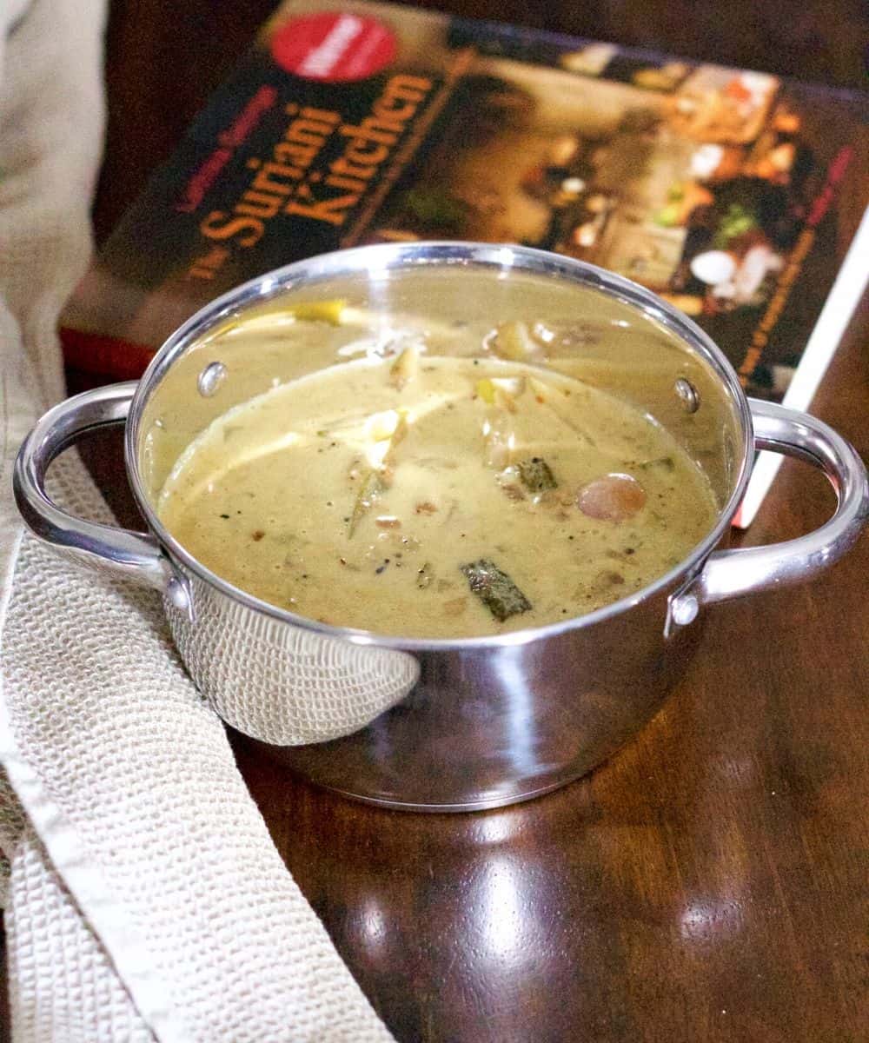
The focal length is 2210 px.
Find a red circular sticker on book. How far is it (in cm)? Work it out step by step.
Location: (333, 47)
Edge pixels: (271, 47), (394, 46)
Apparent size = √((394 - 271)² + (47 - 46)²) = 123 px
Actual size ≈ 4.7 cm
Distance = focal length · actual size / apparent size = 2210 · 4.7 / 123 = 84.4 cm
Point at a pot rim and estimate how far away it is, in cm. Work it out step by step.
Location: (479, 261)
Edge pixels: (135, 401), (750, 422)
Apparent size = √((750 - 135)² + (422 - 401)²) = 615 px
Actual size ≈ 17.9 cm
Distance = focal length · actual size / apparent size = 2210 · 17.9 / 615 = 64.3 cm
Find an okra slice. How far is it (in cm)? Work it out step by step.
Location: (494, 589)
Edge pixels: (468, 563), (520, 612)
Apparent size = √((520 - 468)² + (612 - 563)²) = 71 px
Actual size ≈ 2.0 cm
Distance = focal length · actual size / apparent size = 2210 · 2.0 / 71 = 62.3 cm
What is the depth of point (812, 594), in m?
0.655
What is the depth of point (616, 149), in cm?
80.4
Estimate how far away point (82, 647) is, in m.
0.601
